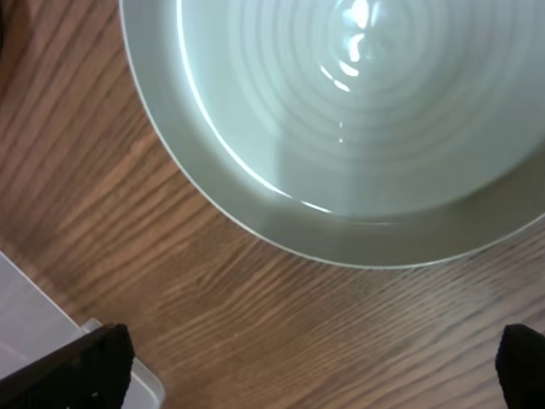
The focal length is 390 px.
Between point 441,129 and point 156,326, the one closer to the camera is point 441,129.
Between point 93,163 and point 421,116, the one closer to the camera is point 421,116.
Between point 209,231 and point 129,280, the one closer to the camera is point 209,231.
